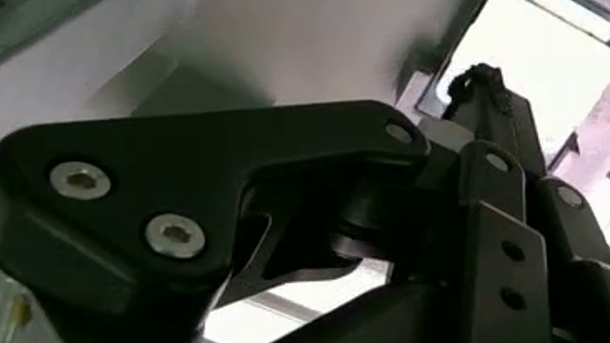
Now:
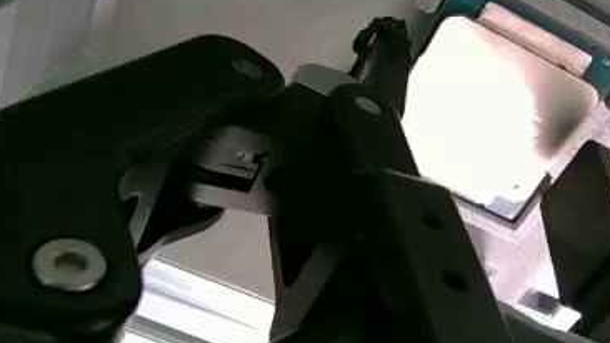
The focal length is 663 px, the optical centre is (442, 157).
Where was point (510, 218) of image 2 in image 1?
hidden
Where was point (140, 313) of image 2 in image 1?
hidden
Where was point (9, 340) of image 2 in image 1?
on the gripper
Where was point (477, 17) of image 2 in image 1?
out of view
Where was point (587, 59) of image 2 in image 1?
out of view
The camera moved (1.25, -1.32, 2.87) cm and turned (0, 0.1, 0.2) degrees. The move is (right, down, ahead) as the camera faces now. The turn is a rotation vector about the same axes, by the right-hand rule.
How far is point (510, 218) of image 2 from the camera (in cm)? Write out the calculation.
Same point in image 1: hidden, so can't triangulate
Estimated depth ≈ 18.1 cm
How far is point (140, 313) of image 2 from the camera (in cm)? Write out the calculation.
Same point in image 1: hidden, so can't triangulate
Estimated depth ≈ 23.6 cm
